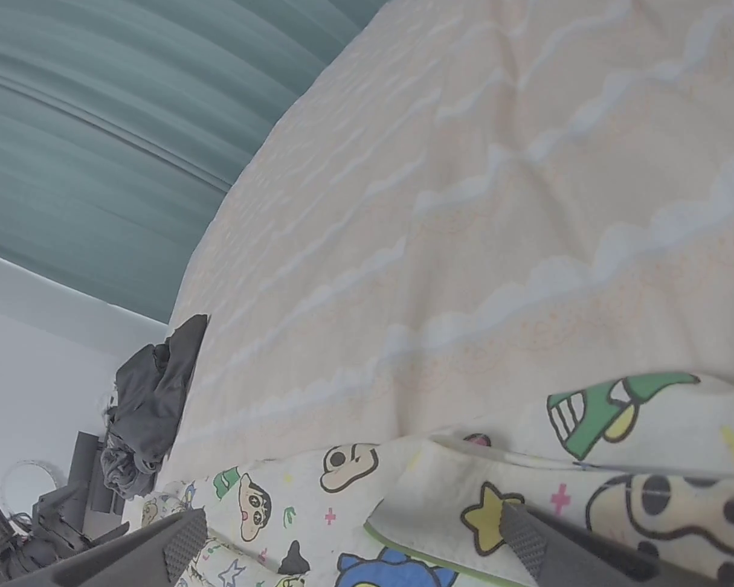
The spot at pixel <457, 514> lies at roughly 9 centimeters from the camera.
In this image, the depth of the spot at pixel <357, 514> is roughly 12 centimeters.
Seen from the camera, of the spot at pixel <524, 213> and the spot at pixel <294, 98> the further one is the spot at pixel <294, 98>.
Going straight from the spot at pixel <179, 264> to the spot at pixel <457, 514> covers 234 centimeters.
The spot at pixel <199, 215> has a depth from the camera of 173 centimeters.
